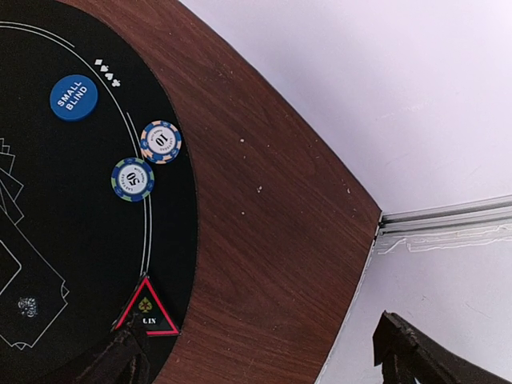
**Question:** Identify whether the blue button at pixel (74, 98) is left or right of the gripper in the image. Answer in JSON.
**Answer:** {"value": "left"}

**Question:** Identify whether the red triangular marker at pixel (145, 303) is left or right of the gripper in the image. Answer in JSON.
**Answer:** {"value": "left"}

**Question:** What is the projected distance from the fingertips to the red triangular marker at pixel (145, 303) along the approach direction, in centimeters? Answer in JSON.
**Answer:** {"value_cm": 8.7}

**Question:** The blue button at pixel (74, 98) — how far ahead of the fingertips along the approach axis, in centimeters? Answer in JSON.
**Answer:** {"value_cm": 15.7}

